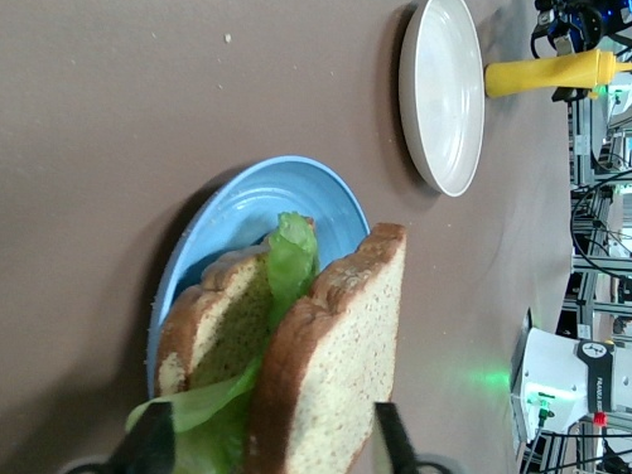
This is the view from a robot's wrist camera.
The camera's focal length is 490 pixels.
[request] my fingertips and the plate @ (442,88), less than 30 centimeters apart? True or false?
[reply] False.
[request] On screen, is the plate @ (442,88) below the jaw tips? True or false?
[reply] False.
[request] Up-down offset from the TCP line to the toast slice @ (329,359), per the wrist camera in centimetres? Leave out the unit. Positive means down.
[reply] -1.2
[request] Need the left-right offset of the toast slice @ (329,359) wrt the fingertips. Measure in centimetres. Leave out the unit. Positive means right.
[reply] 2.0
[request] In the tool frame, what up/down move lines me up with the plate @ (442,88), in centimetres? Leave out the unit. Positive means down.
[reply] -19.0
